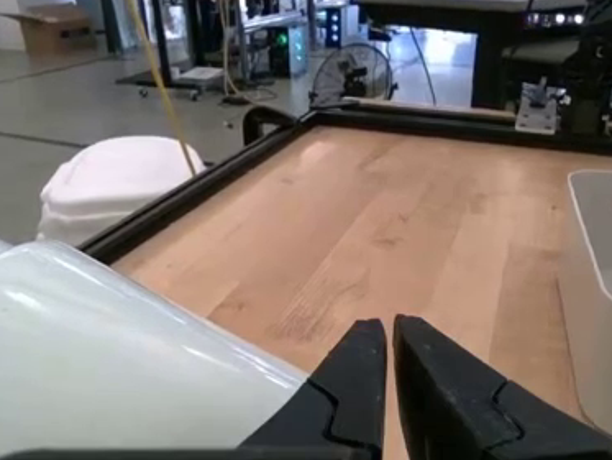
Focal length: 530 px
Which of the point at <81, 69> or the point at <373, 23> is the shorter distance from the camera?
the point at <373, 23>

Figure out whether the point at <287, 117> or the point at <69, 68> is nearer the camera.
the point at <287, 117>

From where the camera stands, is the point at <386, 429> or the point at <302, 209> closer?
the point at <386, 429>

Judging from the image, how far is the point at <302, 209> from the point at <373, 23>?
97.6 cm

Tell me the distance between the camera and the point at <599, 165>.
63.6 cm

